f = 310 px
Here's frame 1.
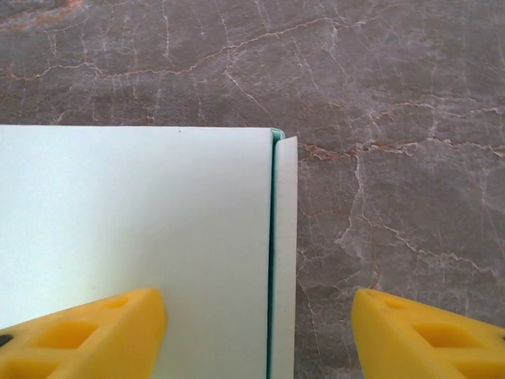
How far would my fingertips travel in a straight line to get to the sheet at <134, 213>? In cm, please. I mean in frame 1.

That's about 4.8 centimeters.

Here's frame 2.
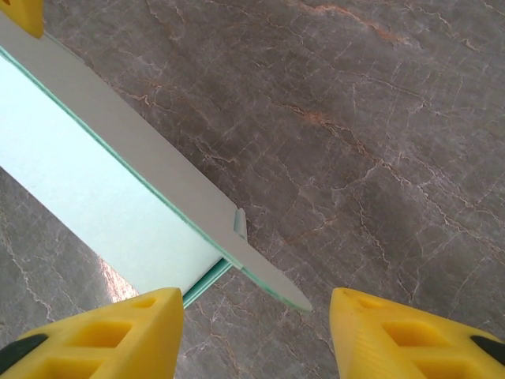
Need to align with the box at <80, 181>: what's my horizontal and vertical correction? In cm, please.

Just 6.3 centimeters to the left and 2.6 centimeters up.

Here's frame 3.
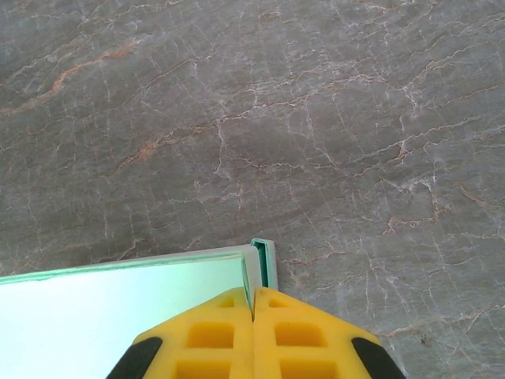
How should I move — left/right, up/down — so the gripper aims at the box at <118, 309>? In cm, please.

Translate 4.8 centimeters to the left and 1.2 centimeters down.

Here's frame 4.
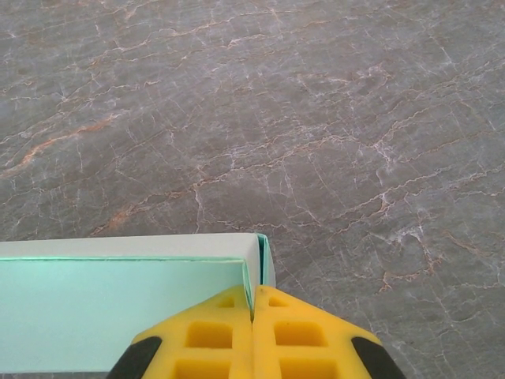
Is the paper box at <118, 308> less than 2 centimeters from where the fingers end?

no

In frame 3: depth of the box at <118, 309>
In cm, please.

Maybe 10.6 centimeters.

